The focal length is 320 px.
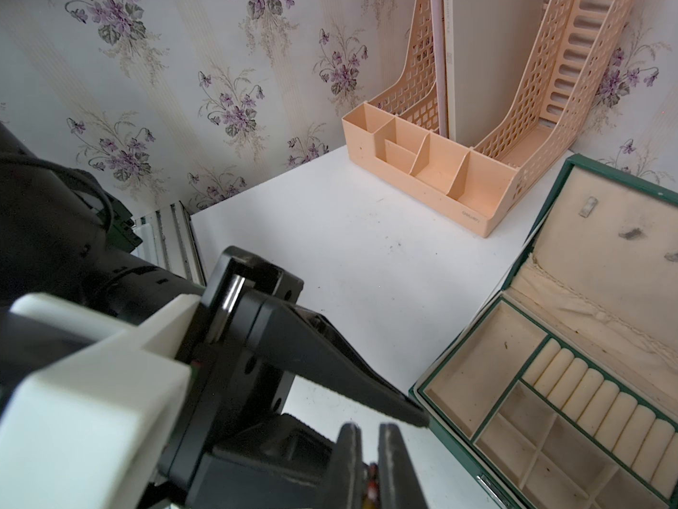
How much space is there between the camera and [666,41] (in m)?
0.442

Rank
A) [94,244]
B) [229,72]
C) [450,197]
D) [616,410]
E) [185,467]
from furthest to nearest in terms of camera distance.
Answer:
[229,72] → [450,197] → [616,410] → [94,244] → [185,467]

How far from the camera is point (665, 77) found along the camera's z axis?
45.8 cm

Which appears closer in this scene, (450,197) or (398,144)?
(450,197)

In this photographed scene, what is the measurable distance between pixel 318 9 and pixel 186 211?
1.482 feet

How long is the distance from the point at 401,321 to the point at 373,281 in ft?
0.250

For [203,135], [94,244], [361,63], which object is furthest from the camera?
[361,63]

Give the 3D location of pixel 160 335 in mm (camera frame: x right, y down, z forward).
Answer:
(-51, 22, 97)

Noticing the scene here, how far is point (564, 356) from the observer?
337 mm

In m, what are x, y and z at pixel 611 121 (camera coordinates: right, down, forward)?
(0.495, -0.224, 0.547)

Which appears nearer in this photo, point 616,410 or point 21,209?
point 21,209

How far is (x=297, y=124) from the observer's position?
0.702m

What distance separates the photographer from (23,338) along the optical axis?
2.71 inches

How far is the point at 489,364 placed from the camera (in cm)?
36.0

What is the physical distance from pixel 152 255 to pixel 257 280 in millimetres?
556

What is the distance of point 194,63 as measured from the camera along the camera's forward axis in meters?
0.563

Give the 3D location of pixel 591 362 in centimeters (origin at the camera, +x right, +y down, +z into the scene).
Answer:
(27.4, 10.9, 32.7)

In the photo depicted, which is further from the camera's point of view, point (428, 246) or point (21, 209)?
point (428, 246)

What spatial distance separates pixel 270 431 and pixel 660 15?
709 millimetres

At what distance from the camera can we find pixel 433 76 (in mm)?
738

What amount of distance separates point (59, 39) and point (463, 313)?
671 millimetres

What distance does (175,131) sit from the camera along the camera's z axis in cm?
61.5

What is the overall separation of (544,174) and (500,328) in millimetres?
350
